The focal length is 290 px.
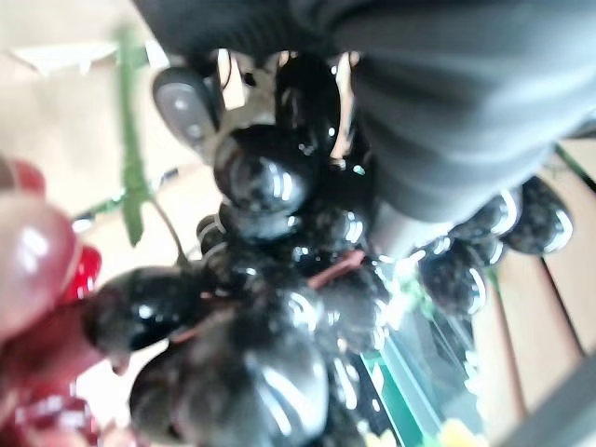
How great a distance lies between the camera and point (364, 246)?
9.0cm

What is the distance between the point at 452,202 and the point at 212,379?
64mm

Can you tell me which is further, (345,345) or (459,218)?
(345,345)

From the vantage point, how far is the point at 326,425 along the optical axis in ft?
0.230

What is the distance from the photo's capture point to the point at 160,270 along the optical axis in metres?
0.080

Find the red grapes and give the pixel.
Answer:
(33, 269)

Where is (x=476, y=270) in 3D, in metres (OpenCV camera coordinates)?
(0.063, 0.011, 0.107)

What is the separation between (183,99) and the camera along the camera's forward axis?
88 millimetres

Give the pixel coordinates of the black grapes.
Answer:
(269, 307)

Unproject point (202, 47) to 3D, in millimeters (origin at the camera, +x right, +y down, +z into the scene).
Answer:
(-25, -48, 73)

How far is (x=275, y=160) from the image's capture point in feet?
0.233

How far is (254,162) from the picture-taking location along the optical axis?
70mm

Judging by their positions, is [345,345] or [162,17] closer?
[162,17]

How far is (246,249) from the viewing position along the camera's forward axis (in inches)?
3.32

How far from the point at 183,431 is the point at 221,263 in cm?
4.0

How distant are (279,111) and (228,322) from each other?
59mm

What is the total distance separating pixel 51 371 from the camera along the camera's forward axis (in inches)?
4.76

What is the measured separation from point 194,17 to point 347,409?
3.86 inches
